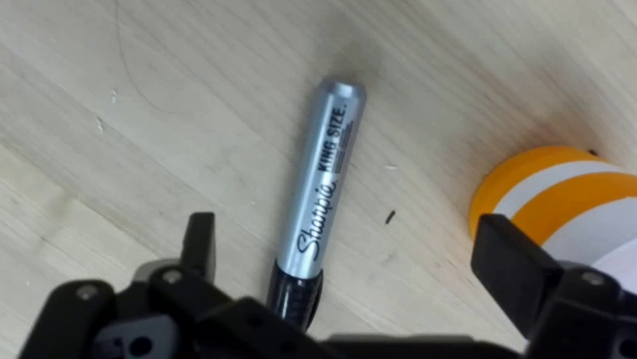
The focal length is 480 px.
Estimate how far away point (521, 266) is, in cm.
13.3
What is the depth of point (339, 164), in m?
0.202
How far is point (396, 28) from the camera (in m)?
0.199
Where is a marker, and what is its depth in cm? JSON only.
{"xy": [295, 290], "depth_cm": 22.9}
